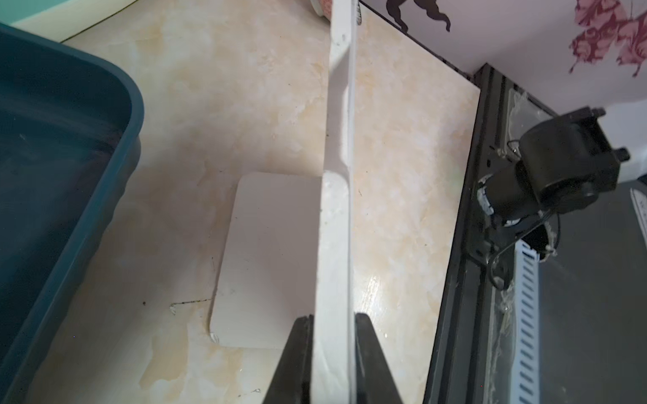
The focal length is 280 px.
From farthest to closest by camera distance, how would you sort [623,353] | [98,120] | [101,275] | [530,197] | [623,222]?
[623,222], [623,353], [530,197], [98,120], [101,275]

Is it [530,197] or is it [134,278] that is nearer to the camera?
[134,278]

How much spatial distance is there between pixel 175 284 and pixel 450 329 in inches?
11.21

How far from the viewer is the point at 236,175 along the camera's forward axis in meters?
0.30

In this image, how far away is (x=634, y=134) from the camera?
25.4 cm

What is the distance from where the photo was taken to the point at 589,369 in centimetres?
36.5

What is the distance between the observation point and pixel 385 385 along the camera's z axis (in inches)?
2.67

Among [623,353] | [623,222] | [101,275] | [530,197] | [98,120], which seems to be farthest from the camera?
[623,222]

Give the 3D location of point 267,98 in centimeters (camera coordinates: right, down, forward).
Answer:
(-7.0, -12.4, 35.1)

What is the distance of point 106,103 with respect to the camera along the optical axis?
9.55 inches

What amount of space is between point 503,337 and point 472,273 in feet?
0.23

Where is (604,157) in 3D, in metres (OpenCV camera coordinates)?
(0.267, -0.040, 0.262)

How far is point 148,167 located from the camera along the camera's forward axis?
27.2cm

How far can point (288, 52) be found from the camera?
0.39 meters

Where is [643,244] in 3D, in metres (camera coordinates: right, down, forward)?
(0.578, 0.070, 0.512)

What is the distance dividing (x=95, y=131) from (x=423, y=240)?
1.194 ft

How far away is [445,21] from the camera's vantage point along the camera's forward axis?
53.6 centimetres

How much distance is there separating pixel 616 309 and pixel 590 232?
111mm

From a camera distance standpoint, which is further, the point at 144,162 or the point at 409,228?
the point at 409,228

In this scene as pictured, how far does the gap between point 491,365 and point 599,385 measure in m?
0.16

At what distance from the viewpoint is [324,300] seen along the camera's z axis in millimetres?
72

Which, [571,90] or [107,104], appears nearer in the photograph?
[107,104]

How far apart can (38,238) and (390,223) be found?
32.5 centimetres
